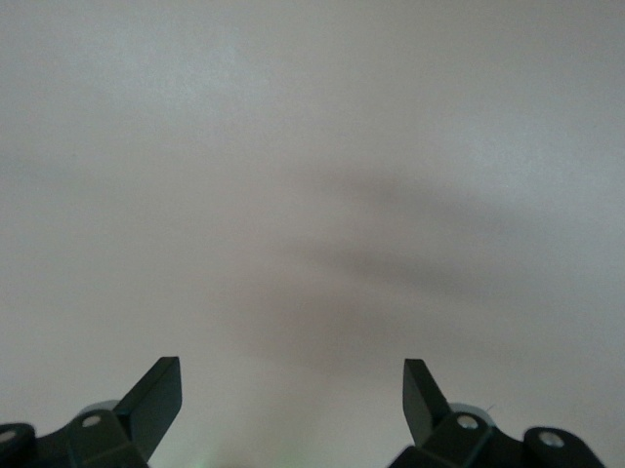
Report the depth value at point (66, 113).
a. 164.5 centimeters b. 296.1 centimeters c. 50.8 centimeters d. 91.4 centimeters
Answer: c. 50.8 centimeters
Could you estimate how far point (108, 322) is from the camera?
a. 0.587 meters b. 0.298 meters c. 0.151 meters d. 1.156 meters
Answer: a. 0.587 meters
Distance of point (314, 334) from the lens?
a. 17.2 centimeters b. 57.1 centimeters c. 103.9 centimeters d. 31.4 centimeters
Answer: b. 57.1 centimeters
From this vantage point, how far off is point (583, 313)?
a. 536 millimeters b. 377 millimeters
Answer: a. 536 millimeters
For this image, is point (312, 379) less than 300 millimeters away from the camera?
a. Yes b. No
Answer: b. No
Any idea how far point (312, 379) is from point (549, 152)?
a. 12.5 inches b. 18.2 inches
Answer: b. 18.2 inches
